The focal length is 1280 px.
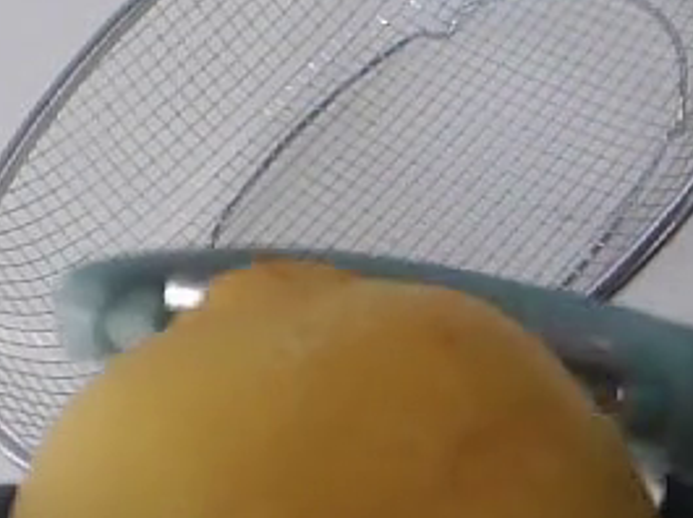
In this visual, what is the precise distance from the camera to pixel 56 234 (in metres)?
0.422

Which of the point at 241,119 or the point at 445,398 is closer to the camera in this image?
the point at 445,398

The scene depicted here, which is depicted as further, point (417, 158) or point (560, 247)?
point (417, 158)

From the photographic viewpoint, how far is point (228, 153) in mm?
460

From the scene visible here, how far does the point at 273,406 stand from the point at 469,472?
0.015m

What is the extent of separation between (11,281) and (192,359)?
1.013ft

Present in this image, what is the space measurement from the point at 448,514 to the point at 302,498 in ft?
0.034

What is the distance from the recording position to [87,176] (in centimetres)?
43.5

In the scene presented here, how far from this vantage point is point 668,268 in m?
0.397

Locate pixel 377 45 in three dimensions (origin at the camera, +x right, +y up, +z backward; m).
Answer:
(0.012, 0.080, -0.479)

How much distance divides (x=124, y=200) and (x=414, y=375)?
1.160 ft

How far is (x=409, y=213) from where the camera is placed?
43.1 centimetres

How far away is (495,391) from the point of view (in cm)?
10.1

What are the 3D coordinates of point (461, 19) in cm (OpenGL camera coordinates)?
(4.3, 8.9, -47.9)

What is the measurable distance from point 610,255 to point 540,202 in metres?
0.034

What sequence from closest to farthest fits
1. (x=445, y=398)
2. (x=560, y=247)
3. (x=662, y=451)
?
(x=445, y=398)
(x=662, y=451)
(x=560, y=247)

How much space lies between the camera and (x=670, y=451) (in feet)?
0.503

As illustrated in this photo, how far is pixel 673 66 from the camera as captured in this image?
43.4 centimetres

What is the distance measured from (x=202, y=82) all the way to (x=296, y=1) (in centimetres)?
4.8

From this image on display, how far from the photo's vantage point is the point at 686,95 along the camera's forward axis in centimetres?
42.6

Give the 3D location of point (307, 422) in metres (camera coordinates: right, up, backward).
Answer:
(-0.003, -0.012, -0.095)

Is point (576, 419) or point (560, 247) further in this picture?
point (560, 247)

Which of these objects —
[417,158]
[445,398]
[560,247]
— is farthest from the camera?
[417,158]
